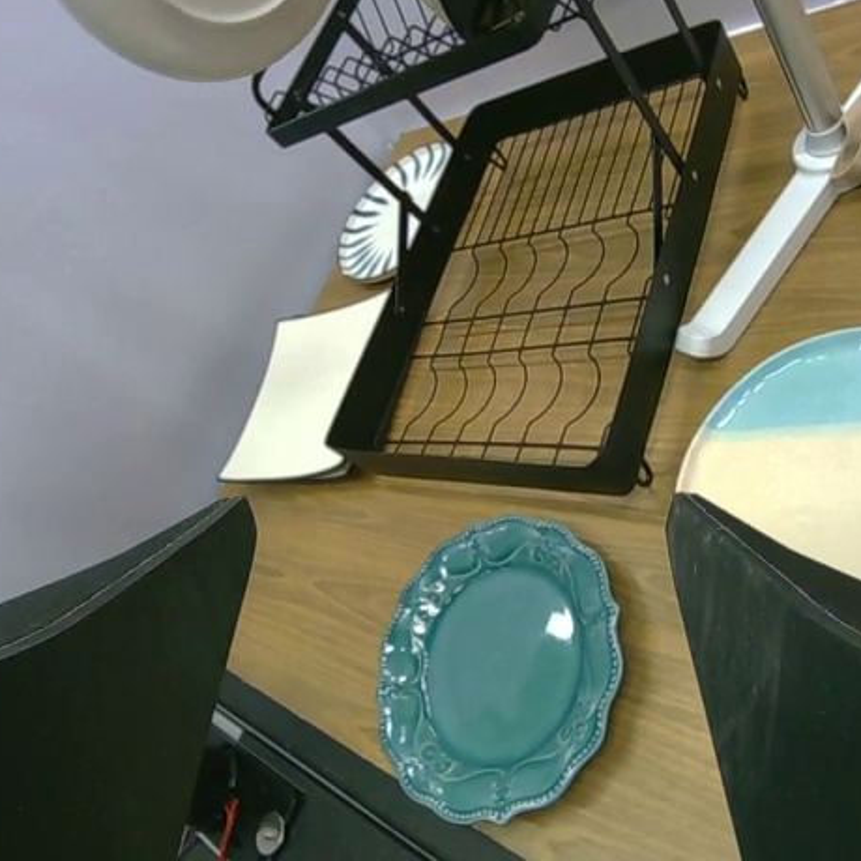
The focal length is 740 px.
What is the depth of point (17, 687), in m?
0.075
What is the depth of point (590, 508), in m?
0.533
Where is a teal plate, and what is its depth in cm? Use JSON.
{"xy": [500, 650], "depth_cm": 51.5}
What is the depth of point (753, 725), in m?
0.102
